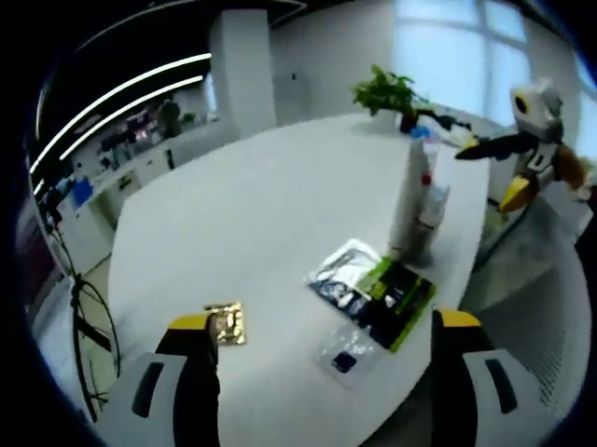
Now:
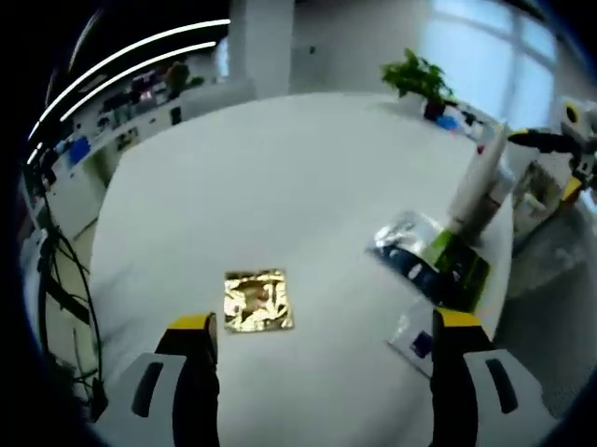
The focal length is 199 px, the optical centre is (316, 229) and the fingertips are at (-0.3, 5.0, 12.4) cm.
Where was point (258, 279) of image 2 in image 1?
[224, 310]
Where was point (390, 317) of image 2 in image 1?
[318, 340]
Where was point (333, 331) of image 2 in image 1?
[272, 348]
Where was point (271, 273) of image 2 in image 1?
[233, 305]
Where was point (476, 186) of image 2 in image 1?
[404, 213]
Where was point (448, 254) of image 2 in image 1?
[384, 281]
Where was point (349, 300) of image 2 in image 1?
[286, 325]
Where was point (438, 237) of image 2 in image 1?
[376, 266]
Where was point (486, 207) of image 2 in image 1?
[418, 231]
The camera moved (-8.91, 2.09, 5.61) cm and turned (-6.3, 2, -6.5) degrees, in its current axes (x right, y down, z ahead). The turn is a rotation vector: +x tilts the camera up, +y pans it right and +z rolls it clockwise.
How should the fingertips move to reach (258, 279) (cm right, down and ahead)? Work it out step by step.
Same point in image 1: (224, 310)
Lens distortion: too large to triangulate
Estimated depth ≈ 18.7 cm
Right of the camera ≈ -5.8 cm
Down from the camera ≈ 5.0 cm
Offset = (right, down, depth) - fingertips = (-5.8, 5.0, 18.7) - (-0.3, 5.0, 12.4) = (-5.5, 0.0, 6.3) cm
If I closed now, would that point be between the fingertips? no
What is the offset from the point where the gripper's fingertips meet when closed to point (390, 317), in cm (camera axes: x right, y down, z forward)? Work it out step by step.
Same point in image 1: (318, 340)
Lens distortion: too large to triangulate
Estimated depth ≈ 16.5 cm
Right of the camera ≈ 6.9 cm
Down from the camera ≈ 8.3 cm
Offset = (right, down, depth) - fingertips = (6.9, 8.3, 16.5) - (-0.3, 5.0, 12.4) = (7.2, 3.3, 4.1) cm
If I closed now, would that point be between the fingertips? no
